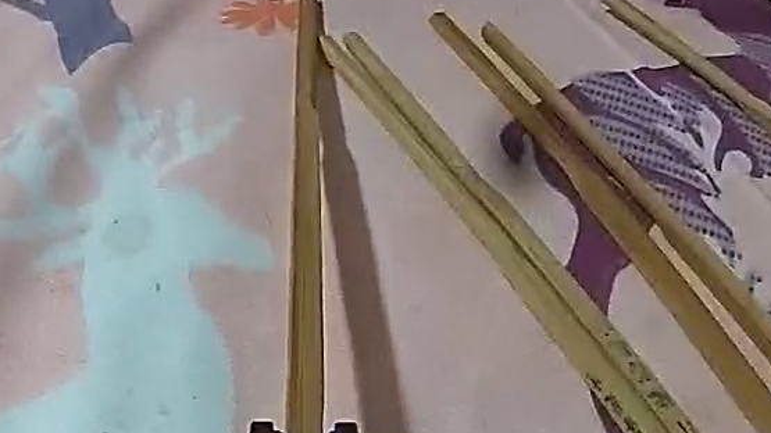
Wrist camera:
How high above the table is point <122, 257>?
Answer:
It's 0.0 cm up.
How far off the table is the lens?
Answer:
The camera is at 15.1 cm.
